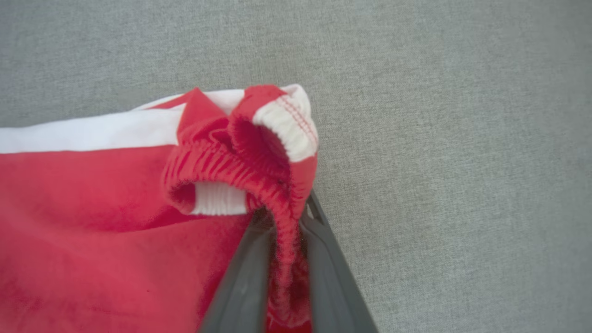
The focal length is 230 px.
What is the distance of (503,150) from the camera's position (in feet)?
0.46

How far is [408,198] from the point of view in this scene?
13.5cm

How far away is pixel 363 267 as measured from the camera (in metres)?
0.13

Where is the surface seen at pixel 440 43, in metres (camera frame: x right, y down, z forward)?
(0.091, -0.090, 0.141)

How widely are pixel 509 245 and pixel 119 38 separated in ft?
0.92

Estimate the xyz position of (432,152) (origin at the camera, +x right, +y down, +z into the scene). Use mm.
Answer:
(83, -19, 137)

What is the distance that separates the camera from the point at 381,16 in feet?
0.46

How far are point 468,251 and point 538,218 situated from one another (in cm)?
5.5

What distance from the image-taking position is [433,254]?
136 millimetres

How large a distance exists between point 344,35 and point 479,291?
18.1 centimetres

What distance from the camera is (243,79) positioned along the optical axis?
135 millimetres

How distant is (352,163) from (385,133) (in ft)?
0.09

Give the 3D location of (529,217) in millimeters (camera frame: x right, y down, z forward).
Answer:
(149, 21, 139)

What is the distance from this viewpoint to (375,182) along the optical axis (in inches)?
5.31

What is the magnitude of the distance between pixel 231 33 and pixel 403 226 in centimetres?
15.8

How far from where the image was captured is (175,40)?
0.449 ft

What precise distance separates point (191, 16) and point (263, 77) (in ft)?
0.20

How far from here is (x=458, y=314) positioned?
5.38 inches
